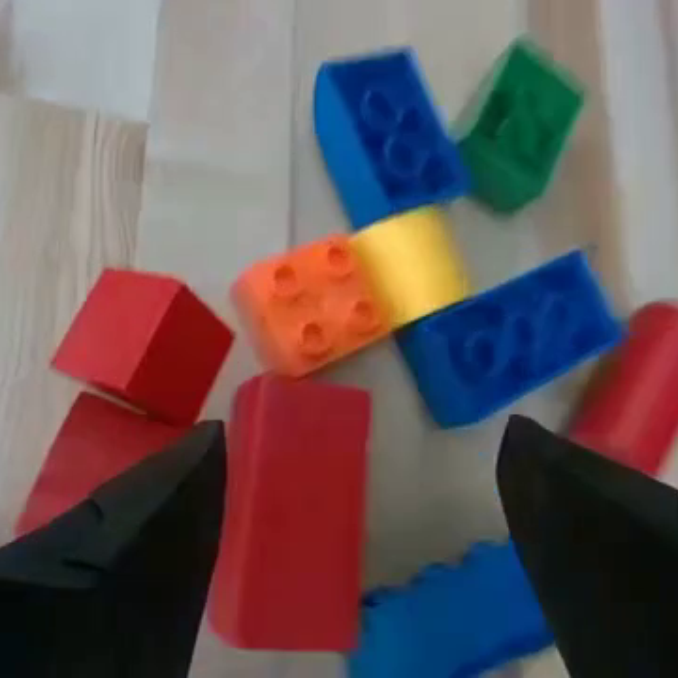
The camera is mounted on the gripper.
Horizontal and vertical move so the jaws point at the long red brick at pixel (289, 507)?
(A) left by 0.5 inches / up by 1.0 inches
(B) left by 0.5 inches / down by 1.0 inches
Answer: (B)
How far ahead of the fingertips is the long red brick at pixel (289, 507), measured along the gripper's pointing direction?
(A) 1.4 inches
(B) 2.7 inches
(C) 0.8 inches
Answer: (C)
